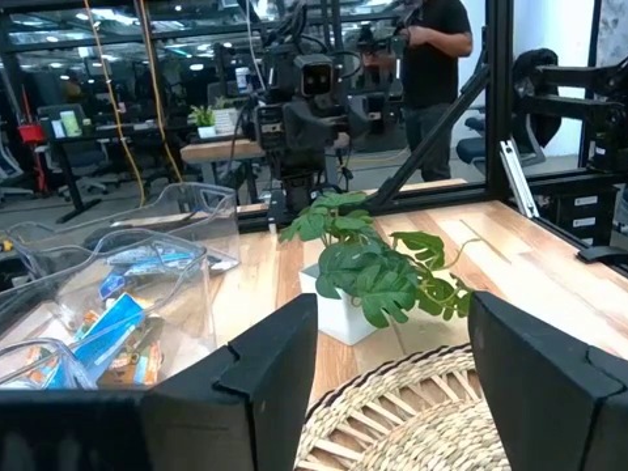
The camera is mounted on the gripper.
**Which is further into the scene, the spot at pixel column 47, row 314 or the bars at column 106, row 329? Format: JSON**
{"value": "spot at pixel column 47, row 314"}

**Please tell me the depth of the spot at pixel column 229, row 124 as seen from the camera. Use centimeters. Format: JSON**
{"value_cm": 210.6}

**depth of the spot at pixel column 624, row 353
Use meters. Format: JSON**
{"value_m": 0.332}

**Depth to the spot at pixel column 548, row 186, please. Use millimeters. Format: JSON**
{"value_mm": 735}

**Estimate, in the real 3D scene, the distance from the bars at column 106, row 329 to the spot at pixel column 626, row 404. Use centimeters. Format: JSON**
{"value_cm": 39.7}

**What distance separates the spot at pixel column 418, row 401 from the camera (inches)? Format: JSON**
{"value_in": 12.4}

